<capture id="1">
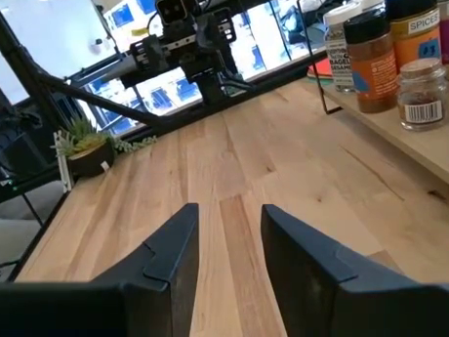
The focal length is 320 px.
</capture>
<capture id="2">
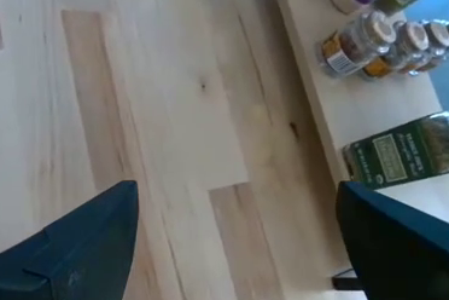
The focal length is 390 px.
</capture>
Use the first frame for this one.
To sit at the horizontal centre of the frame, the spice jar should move left.
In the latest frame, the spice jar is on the right.
